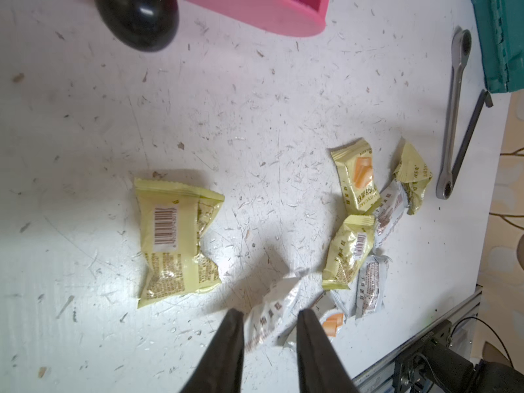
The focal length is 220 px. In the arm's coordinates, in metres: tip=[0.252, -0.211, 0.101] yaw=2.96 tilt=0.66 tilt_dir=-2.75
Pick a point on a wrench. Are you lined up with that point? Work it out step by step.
Wrench: pixel (461, 43)
Spot straight below the gripper: (208, 252)
Error right in the image ≈ 0.361 m
Error up in the image ≈ 0.222 m
Image right, in the arm's axes = (cos(yaw), sin(yaw)) = (cos(2.96), sin(2.96)) = (-0.984, 0.181)
Image up, in the arm's axes = (-sin(yaw), cos(yaw)) = (-0.181, -0.984)
Move = error right × image right + error up × image up = 0.361 × (-0.984, 0.181) + 0.222 × (-0.181, -0.984) = (-0.395, -0.153) m
Goal = tip + move = (0.252, -0.211) + (-0.395, -0.153) = (-0.143, -0.364) m
Distance to move = √((-0.395)² + (-0.153)²) = 0.424 m
Lined up (within 0.02 m)? 0.424 ≥ 0.02, so no
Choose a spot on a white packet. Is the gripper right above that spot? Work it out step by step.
White packet: pixel (374, 271)
Spot straight below the gripper: (208, 252)
Error right in the image ≈ 0.195 m
Error up in the image ≈ -0.058 m
Image right, in the arm's axes = (cos(yaw), sin(yaw)) = (cos(2.96), sin(2.96)) = (-0.984, 0.181)
Image up, in the arm's axes = (-sin(yaw), cos(yaw)) = (-0.181, -0.984)
Move = error right × image right + error up × image up = 0.195 × (-0.984, 0.181) + (-0.058) × (-0.181, -0.984) = (-0.181, 0.092) m
Goal = tip + move = (0.252, -0.211) + (-0.181, 0.092) = (0.071, -0.119) m
Distance to move = √((-0.181)² + 0.092²) = 0.203 m
Lined up (within 0.02 m)? 0.203 ≥ 0.02, so no
